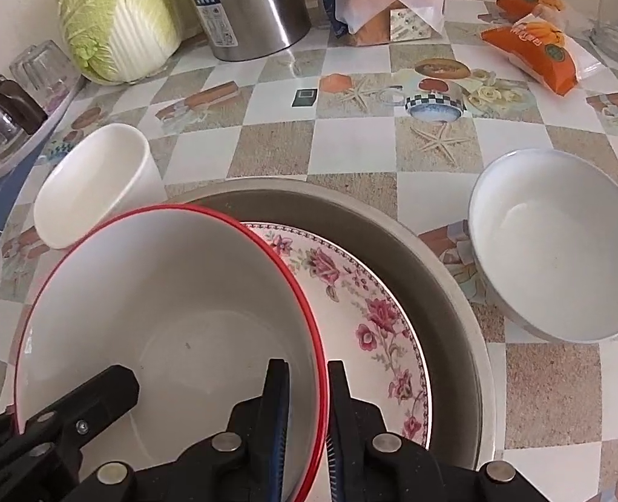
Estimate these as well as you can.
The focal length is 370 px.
Could you work out the distance between the metal basin located at [445, 282] and the surface at [475, 92]?
A) 11 centimeters
B) 22 centimeters
B)
Which is more close to camera, the surface at [571, 88] or the surface at [258, 393]?
A) the surface at [258, 393]
B) the surface at [571, 88]
A)
Is the camera more than 25 centimeters away from the metal basin located at [445, 282]?
A) No
B) Yes
A)
How far into the scene is the surface at [6, 426], counting from the camera?
A) 5 centimeters
B) 1 centimeter
C) 2 centimeters
D) 10 centimeters
D)
Work out how far the surface at [165, 392] is from the camera's viewpoint.
A) 7 centimeters
B) 31 centimeters
C) 3 centimeters
D) 14 centimeters
D)
